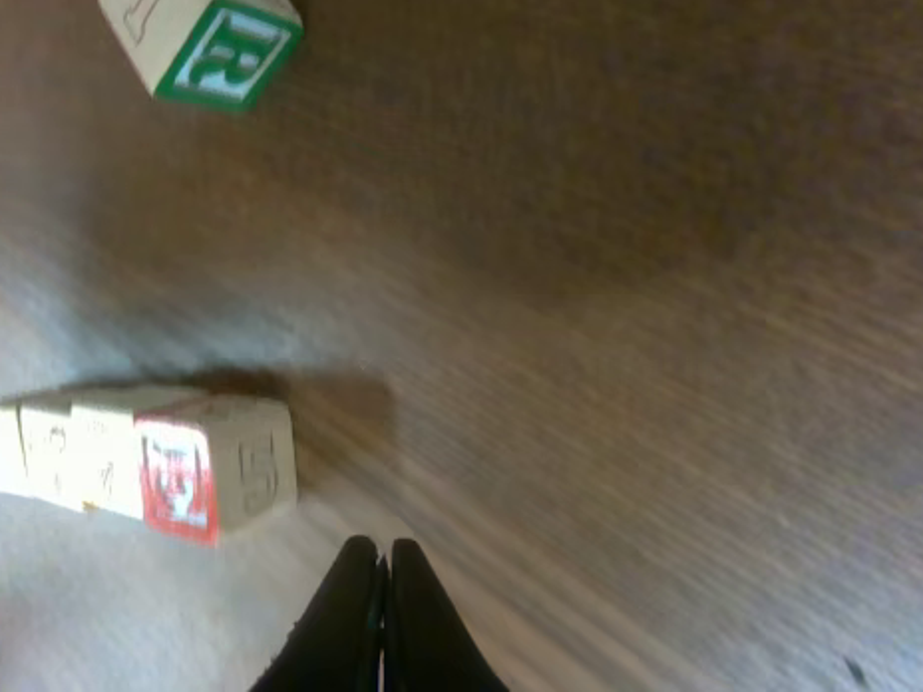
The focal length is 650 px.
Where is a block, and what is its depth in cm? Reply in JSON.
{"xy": [209, 28], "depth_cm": 14.1}
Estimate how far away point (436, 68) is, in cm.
14.1
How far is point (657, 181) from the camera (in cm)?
11.9
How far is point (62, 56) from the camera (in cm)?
21.6
